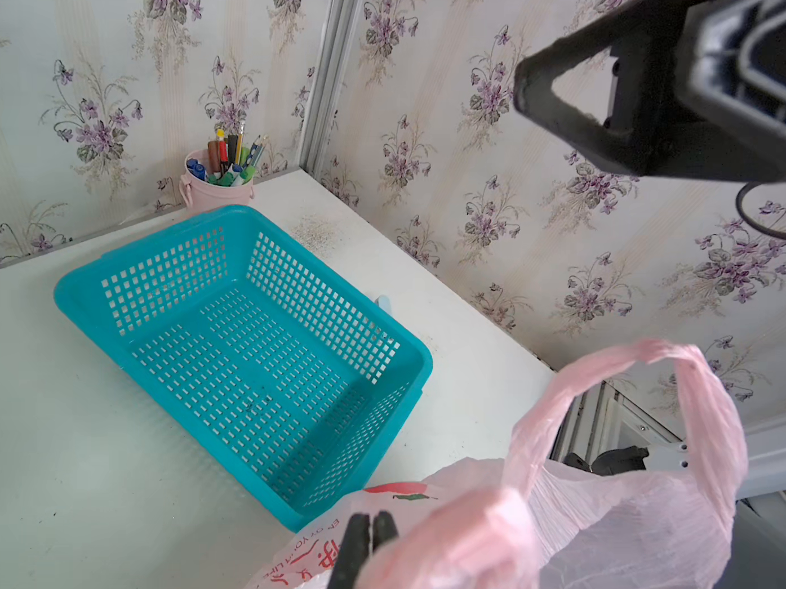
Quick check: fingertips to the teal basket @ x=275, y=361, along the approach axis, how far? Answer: 37.5cm forward.
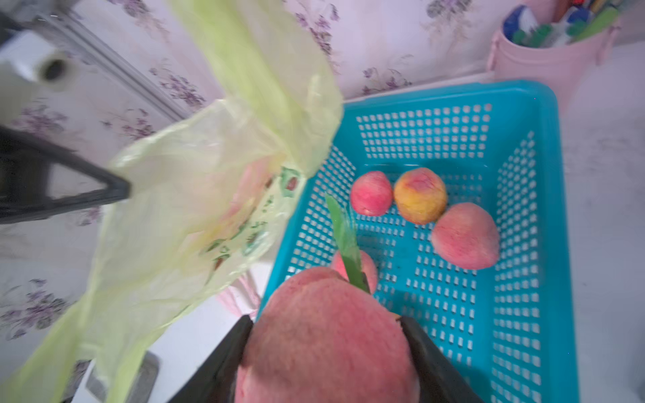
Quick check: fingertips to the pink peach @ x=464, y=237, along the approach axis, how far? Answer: 13.7cm forward.
